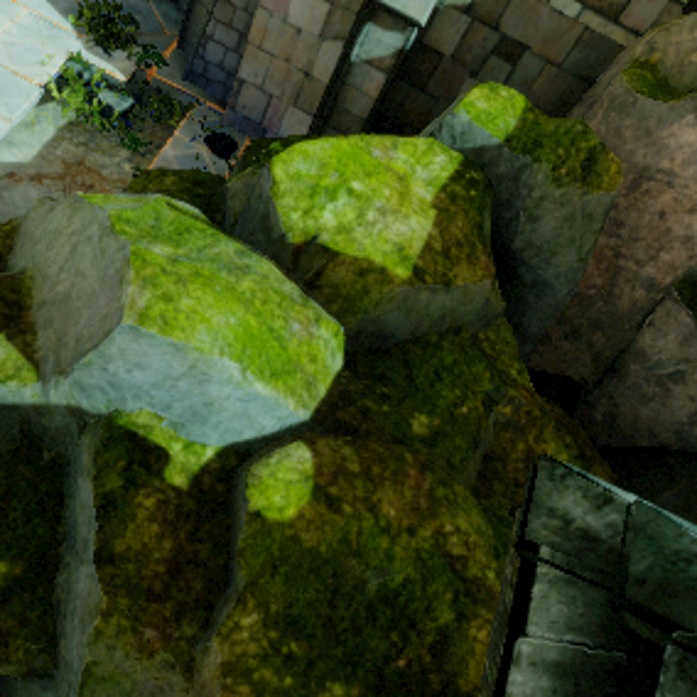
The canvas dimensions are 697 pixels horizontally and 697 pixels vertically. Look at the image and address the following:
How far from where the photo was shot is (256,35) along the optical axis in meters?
13.6

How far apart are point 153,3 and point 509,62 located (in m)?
7.21

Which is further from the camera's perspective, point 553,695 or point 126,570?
point 126,570

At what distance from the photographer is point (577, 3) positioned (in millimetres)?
12275

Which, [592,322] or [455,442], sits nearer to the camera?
[455,442]

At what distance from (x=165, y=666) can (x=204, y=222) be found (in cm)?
450

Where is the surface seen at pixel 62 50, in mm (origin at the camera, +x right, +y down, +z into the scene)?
(-5071, -5080, 14221)

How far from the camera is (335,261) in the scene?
7852 mm

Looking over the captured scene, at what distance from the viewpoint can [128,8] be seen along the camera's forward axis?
1564 centimetres

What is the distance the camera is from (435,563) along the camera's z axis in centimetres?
633

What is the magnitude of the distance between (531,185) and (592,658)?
769cm

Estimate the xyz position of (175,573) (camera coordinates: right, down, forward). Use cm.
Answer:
(-137, 177, 586)

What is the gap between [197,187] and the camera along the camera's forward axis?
410 inches

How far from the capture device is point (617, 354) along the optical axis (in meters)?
11.0

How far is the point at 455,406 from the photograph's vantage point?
26.1ft

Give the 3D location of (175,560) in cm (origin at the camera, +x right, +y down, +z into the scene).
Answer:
(-138, 169, 593)

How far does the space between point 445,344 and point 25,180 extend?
7.69 m

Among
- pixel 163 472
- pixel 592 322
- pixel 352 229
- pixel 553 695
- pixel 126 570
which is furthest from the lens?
pixel 592 322

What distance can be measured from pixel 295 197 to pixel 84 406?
124 inches

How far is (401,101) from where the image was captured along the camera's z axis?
13771 millimetres

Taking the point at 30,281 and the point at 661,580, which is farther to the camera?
the point at 30,281

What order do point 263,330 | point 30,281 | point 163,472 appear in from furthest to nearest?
point 30,281 > point 263,330 > point 163,472

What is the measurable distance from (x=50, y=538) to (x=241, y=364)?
222cm
